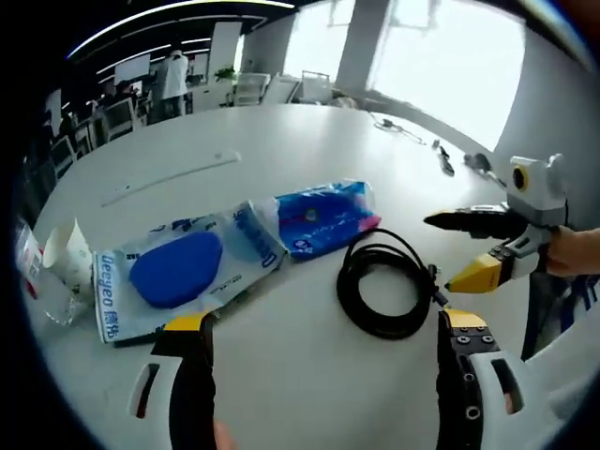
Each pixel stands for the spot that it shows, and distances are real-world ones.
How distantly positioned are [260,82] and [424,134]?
8.341 ft

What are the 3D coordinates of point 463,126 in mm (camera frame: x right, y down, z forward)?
(1483, -1078, 1430)

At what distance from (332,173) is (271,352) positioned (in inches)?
11.94

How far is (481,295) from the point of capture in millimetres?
202

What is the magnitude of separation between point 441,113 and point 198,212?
233.8 cm

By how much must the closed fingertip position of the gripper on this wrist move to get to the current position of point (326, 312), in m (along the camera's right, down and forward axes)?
(0.009, 0.022, 0.042)

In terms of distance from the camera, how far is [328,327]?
0.510 ft

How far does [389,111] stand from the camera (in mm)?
1949

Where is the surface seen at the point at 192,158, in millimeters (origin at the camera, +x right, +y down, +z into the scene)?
(-257, -146, 324)

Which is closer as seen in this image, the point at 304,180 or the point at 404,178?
the point at 304,180

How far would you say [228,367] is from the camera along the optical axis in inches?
4.46

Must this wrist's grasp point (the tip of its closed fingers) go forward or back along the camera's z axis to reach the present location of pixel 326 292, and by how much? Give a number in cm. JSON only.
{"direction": "forward", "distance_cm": 5.6}

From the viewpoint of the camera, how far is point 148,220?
7.65 inches

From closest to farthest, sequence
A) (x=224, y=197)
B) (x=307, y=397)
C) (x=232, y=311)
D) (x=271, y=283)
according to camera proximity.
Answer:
(x=307, y=397), (x=232, y=311), (x=271, y=283), (x=224, y=197)

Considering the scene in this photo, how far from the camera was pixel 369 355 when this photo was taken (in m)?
0.141

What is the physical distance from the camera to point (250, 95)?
91.94 inches

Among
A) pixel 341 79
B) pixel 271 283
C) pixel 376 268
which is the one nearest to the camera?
pixel 271 283

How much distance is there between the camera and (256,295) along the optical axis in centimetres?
16.5

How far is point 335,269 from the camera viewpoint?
7.95 inches

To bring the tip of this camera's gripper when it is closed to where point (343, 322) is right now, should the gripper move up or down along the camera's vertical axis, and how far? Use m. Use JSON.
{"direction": "down", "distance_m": 0.030}

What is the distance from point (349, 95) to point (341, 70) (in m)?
0.748

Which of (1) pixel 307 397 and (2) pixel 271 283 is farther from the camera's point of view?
(2) pixel 271 283

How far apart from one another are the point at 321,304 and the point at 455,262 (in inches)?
8.37

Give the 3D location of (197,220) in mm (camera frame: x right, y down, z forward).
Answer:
(-143, -12, 201)

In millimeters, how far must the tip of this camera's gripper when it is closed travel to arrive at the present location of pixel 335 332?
49

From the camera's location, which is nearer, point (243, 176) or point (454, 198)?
point (243, 176)

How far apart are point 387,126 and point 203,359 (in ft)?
3.598
